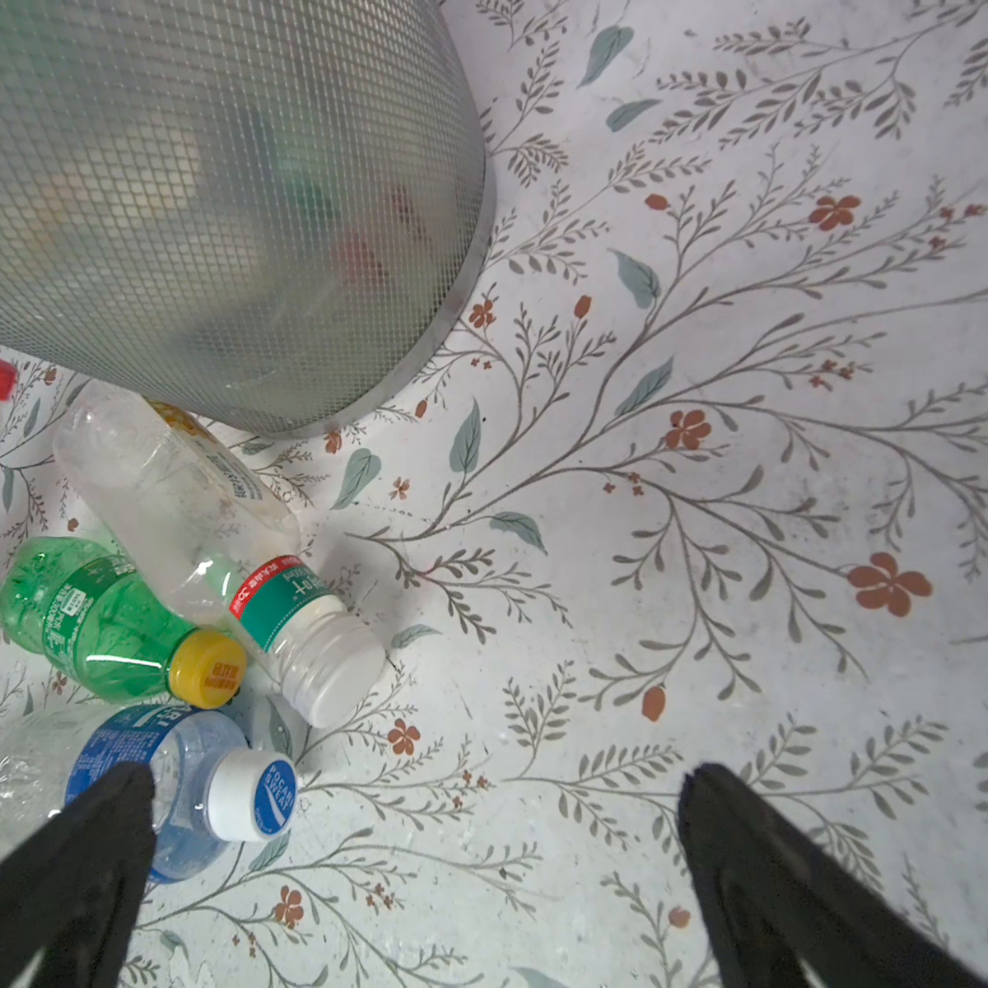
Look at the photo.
[request] Told to pick the object farther left in the photo, which should the robot choose: the green bottle at [78, 608] or the white cap at [254, 776]?
a) the white cap b) the green bottle
[reply] b)
[request] From the camera's view, the space between the white cap at [254, 776] and the green bottle at [78, 608] lies on which side of the white cap at [254, 776], right or left?
a) left b) right
[reply] a)
[request] To centre the yellow cap at [210, 660] in a zoomed-in view, which direction should the view window pan, left or right?
a) right b) left
[reply] b)
